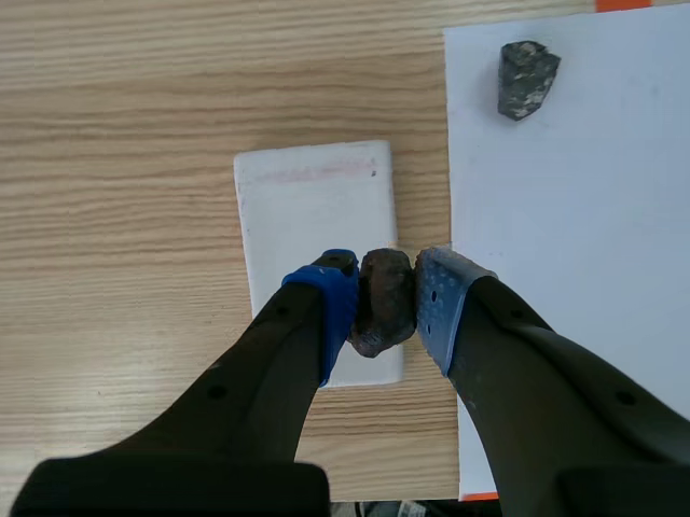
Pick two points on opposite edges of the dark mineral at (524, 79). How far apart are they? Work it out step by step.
Real span ≈ 1.9 cm
Edges: (499, 79), (552, 81)
Apparent span = √((552 − 499)² + (81 − 79)²) = 53 px
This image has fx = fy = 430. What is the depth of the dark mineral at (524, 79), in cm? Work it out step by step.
Distance = focal length × real span ÷ apparent span = 430 × 1.9 ÷ 53 = 15.4 cm
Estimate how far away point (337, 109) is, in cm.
17.1
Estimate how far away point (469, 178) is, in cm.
17.3
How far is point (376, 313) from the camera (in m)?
0.14
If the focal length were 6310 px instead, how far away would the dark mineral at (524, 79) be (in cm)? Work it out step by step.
Distance = focal length × real span ÷ apparent span = 6310 × 1.9 ÷ 53 = 226.2 cm
